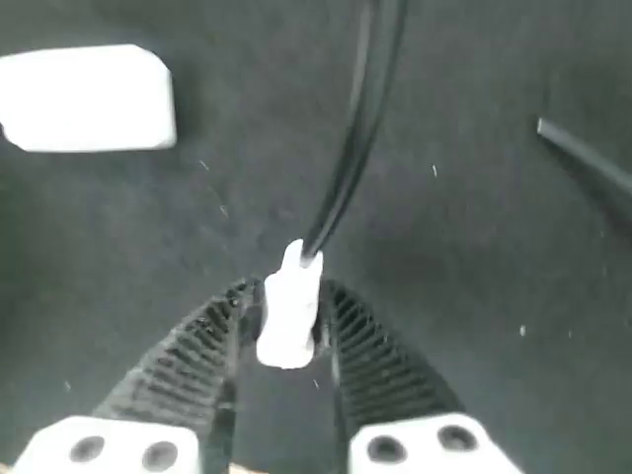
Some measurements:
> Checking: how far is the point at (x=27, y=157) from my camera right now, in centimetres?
Close to 16.1 cm.
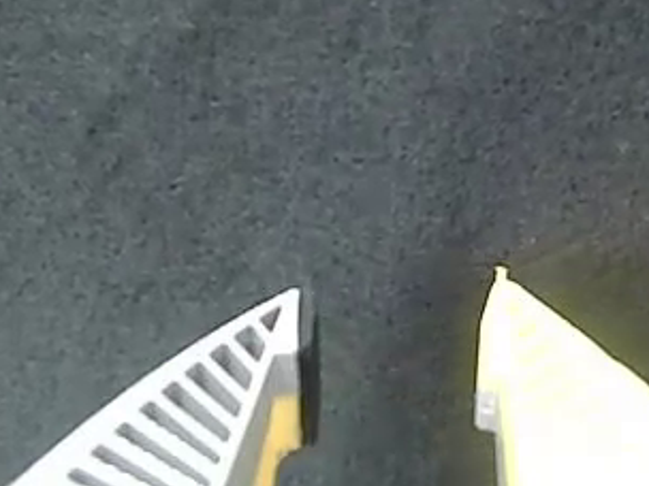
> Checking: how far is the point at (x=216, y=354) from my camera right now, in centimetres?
Close to 11.5 cm.
